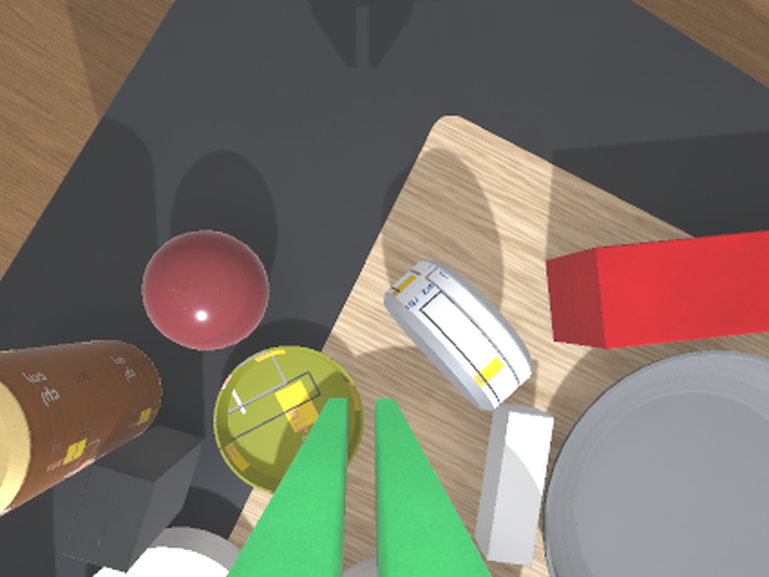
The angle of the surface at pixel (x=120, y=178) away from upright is 90°.
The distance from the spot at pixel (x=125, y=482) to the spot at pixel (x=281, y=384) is 10 centimetres.
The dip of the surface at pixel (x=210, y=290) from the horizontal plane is 20°.
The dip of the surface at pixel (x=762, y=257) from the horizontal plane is 0°.
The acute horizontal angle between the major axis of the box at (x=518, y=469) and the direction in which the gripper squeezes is 82°.
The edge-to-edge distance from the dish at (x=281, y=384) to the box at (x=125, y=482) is 1 centimetre.
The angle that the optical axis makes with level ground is 85°.
